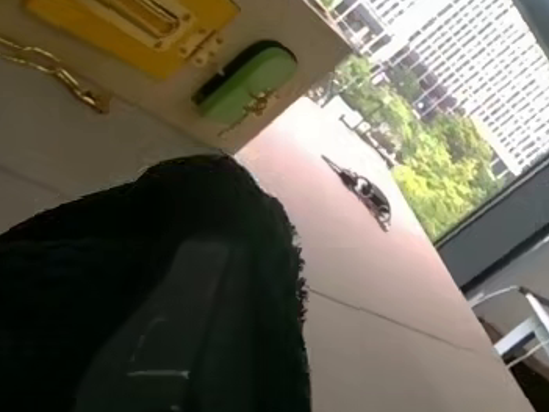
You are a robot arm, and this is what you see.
Is the spot at (130, 75) set back farther from the camera than the spot at (218, 340)?
A. No B. Yes
B
Find which of the spot at (504, 381) and the spot at (301, 14) lies farther from the camera.
A. the spot at (504, 381) B. the spot at (301, 14)
A
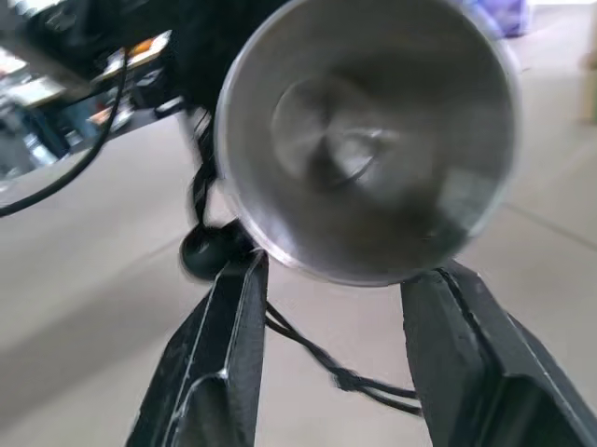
Is the spot at (48, 430) set back farther from the camera than the spot at (173, 370)?
A. Yes B. No
A
